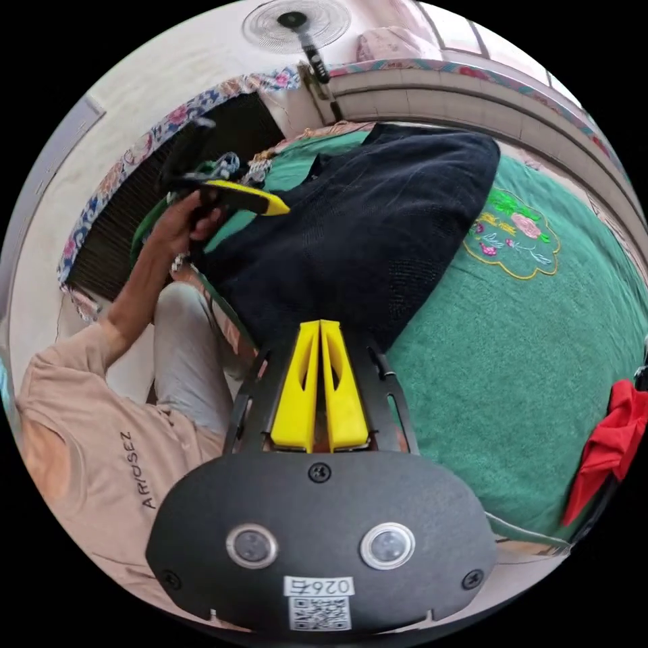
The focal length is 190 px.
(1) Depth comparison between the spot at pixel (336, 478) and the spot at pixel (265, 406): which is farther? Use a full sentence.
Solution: Looking at the spot at pixel (336, 478) and the spot at pixel (265, 406), the one further back is the spot at pixel (265, 406).
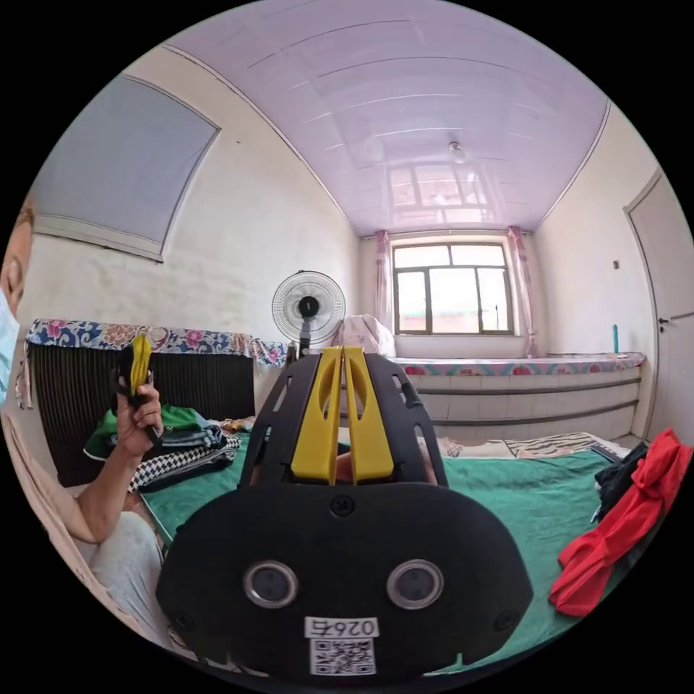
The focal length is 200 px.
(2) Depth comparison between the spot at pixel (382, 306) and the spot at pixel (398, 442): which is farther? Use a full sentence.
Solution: Looking at the spot at pixel (382, 306) and the spot at pixel (398, 442), the one further back is the spot at pixel (382, 306).
